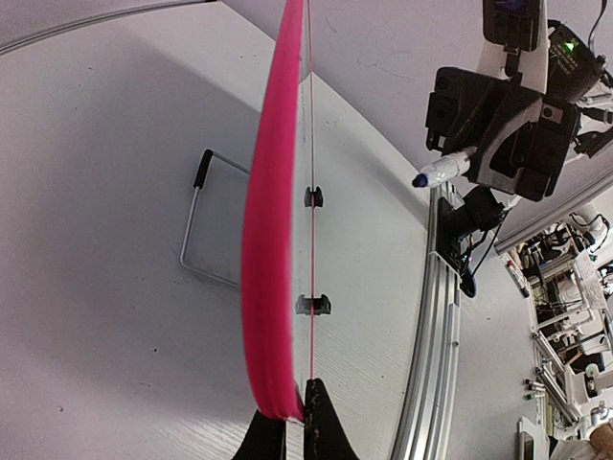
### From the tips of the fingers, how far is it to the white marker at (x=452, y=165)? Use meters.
0.096 meters

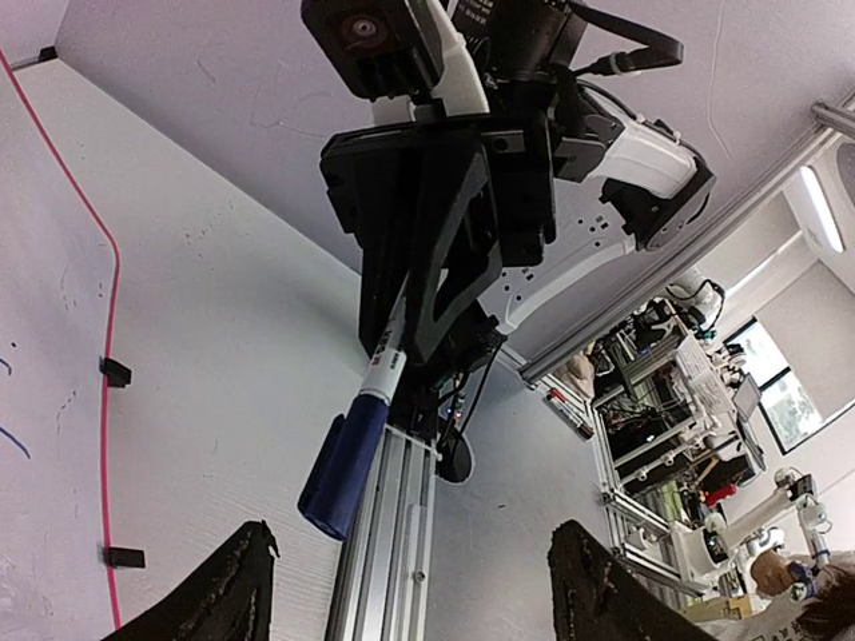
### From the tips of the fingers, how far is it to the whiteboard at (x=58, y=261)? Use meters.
0.344 meters

